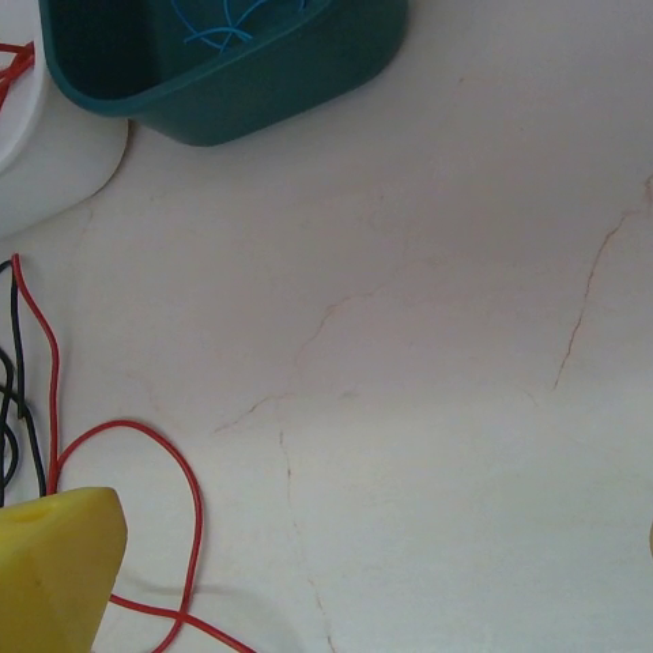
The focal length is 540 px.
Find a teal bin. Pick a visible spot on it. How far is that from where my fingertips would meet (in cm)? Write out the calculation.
Where the fingertips would meet: at (388, 517), depth ≈ 9.4 cm
Teal bin: at (207, 71), depth ≈ 20.0 cm
Forward = object depth - fingertip depth = 20.0 - 9.4 = 10.6 cm
Right of the fingertips ≈ -6.7 cm
Down from the fingertips ≈ -13.0 cm
Straight-line distance = sqrt(forward^2 + right^2 + down^2) = sqrt(10.6^2 + (-6.7)^2 + (-13.0)^2) = 18.1 cm
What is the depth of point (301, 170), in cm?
25.8
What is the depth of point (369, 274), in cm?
24.0
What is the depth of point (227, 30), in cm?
27.4
